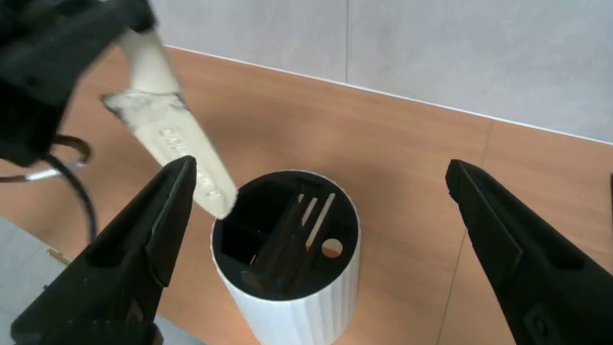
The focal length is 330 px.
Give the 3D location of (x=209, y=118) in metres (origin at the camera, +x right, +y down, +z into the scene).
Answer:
(-0.231, -0.127, 0.783)

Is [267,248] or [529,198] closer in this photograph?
[267,248]

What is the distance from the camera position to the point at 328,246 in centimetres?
31.8

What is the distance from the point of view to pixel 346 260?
30.7cm

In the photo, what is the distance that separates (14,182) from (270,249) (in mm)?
749

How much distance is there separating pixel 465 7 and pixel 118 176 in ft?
2.39

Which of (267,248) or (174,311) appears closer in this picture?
(267,248)

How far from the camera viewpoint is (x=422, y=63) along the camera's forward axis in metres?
0.64

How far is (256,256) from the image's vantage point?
1.033ft

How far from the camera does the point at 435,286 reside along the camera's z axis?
1.567 ft

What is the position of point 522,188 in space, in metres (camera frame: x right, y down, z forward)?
(0.375, 0.028, 0.578)

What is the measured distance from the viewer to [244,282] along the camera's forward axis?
303 millimetres

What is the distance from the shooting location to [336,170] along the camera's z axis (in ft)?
2.12

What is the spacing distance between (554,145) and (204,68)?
81.6 cm

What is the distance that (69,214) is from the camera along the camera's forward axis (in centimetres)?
63.8

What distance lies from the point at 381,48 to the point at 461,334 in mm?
512

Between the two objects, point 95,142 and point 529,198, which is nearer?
point 529,198

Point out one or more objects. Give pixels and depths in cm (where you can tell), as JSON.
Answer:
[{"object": "knife", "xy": [168, 121]}, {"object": "holder", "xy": [301, 298], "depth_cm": 29.0}]
